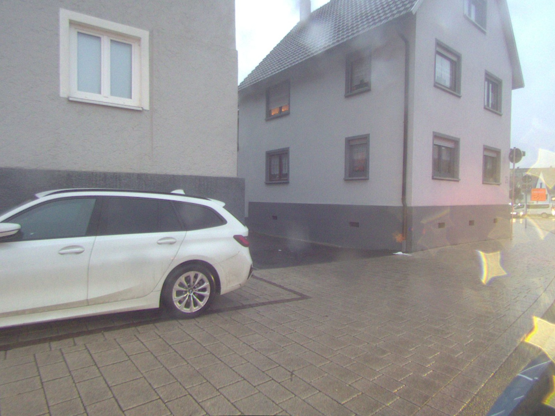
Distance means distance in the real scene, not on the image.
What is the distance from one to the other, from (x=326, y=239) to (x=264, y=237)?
232cm

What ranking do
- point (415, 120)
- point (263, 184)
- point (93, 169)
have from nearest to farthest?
point (93, 169), point (415, 120), point (263, 184)

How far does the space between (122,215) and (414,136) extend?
8933 mm

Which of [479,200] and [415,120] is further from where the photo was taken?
[479,200]

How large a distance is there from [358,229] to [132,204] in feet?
29.6

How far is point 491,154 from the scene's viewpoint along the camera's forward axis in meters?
14.4

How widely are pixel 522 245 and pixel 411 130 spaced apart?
19.2ft

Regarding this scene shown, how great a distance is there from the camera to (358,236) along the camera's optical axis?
11.7 metres

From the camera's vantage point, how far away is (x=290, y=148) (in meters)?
14.3

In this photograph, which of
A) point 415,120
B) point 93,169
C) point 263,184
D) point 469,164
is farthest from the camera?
point 263,184

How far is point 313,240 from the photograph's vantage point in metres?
13.2

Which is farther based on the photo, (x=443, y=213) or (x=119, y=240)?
(x=443, y=213)

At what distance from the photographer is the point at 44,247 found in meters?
3.12

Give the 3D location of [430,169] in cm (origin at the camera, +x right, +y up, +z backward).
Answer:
(461, 113, -1083)

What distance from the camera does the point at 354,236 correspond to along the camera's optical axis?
11.8 metres

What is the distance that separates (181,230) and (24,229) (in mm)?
1543

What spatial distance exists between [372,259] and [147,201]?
6.19 metres

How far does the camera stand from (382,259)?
8.68 m

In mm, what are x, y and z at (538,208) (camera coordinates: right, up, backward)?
(35736, -59, -50095)

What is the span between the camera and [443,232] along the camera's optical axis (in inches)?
445

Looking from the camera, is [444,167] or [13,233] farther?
[444,167]

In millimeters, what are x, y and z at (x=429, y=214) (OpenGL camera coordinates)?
(4538, -181, -10694)

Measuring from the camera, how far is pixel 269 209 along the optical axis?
15392 mm
